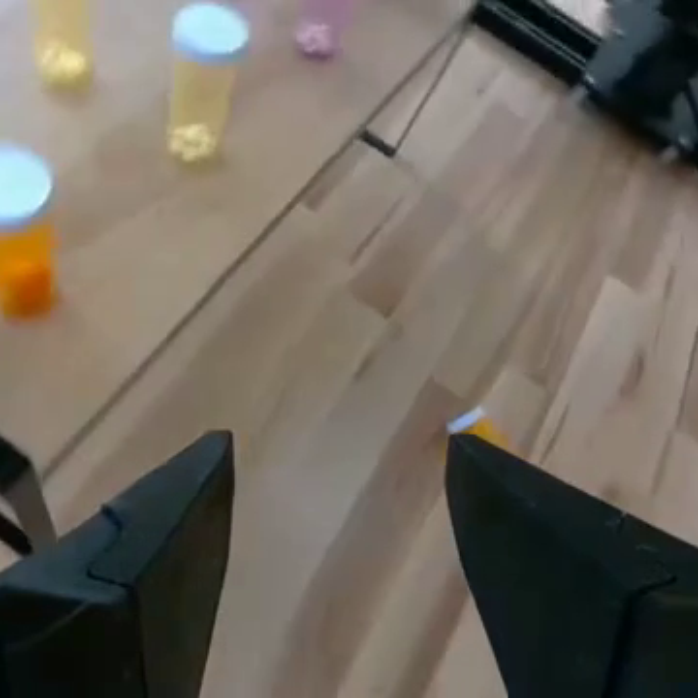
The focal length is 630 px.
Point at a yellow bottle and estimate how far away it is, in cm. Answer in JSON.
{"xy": [206, 74], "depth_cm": 23.2}
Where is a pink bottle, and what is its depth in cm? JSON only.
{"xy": [322, 47], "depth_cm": 32.5}
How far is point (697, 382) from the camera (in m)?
0.498
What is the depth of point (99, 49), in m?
0.286
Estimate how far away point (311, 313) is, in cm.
43.3
